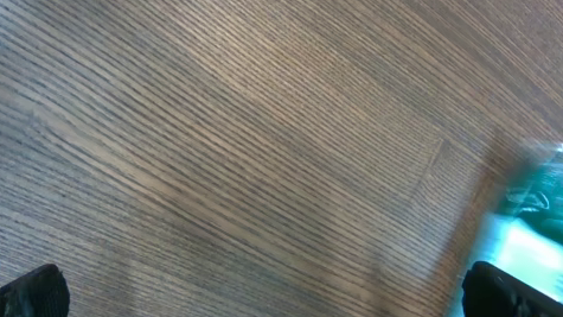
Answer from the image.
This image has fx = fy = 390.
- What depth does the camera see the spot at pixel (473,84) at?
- Roughly 20.9 cm.
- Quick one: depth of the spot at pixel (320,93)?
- Roughly 17.6 cm.
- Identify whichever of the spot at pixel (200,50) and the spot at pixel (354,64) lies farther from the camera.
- The spot at pixel (354,64).
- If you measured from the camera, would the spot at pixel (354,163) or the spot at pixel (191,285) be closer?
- The spot at pixel (191,285).
